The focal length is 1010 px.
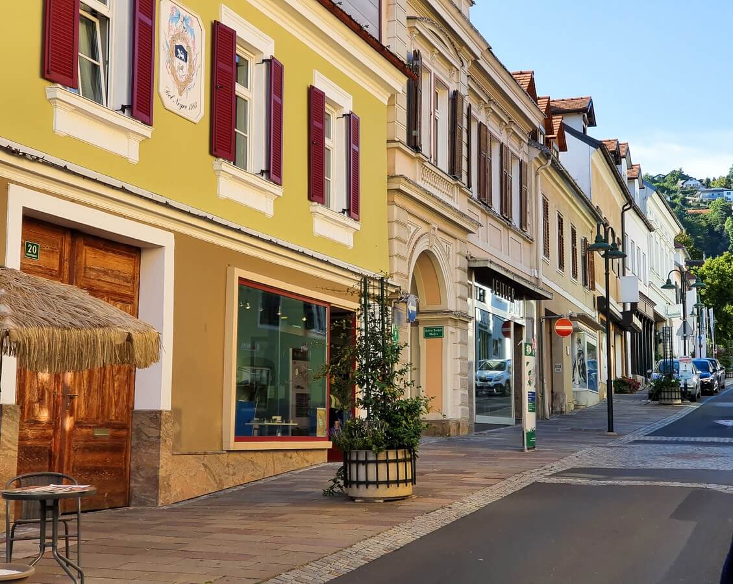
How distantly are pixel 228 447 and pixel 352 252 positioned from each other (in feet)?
16.5

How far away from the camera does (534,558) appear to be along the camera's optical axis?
8.15 meters

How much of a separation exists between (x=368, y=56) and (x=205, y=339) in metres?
6.89

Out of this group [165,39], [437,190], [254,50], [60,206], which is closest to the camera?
[60,206]

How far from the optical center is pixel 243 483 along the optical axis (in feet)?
42.3

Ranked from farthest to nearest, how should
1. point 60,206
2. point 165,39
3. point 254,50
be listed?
point 254,50 > point 165,39 > point 60,206

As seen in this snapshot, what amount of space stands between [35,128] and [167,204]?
2.19 m

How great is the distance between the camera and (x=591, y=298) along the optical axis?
3984 centimetres

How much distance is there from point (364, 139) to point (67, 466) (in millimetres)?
8735

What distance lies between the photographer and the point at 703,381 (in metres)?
42.6

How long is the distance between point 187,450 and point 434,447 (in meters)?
7.20

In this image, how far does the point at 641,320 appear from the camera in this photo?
56.2 m

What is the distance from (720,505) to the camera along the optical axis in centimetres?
1082

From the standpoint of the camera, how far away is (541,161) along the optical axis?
28.9 meters

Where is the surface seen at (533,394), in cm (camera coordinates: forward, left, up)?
(1814, -299, -183)

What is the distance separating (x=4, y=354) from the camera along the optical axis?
22.0 feet

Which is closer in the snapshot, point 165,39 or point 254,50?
point 165,39

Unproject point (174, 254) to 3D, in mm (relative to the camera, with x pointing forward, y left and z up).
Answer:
(11750, 2225, 441)

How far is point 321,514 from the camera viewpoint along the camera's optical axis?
34.1 ft

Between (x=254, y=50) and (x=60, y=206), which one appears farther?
(x=254, y=50)

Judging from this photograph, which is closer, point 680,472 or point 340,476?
point 340,476

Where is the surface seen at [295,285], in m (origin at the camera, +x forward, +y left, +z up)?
(14.51, 1.02, 0.09)

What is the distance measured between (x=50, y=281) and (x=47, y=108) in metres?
3.13
